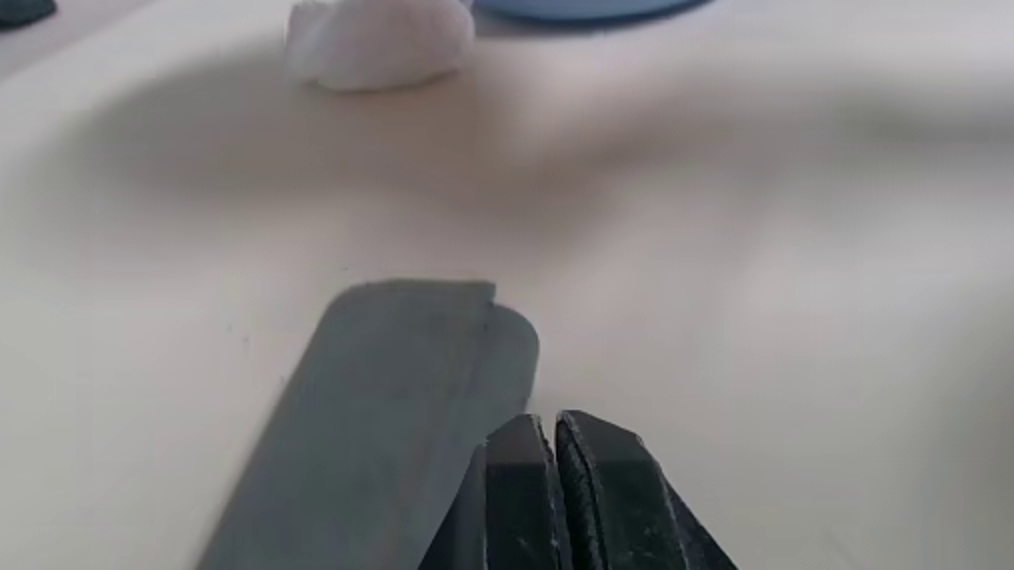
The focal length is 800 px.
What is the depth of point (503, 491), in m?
0.074
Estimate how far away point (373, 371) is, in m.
0.218
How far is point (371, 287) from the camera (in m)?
0.260
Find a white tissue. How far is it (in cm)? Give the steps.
Pixel: (393, 35)
Endpoints: (287, 35), (473, 35)
Apparent size = 473 − 287 = 186 px
Actual size ≈ 9.0 cm
Depth = focal length × actual size ÷ apparent size = 800 × 9.0 ÷ 186 = 38.7 cm
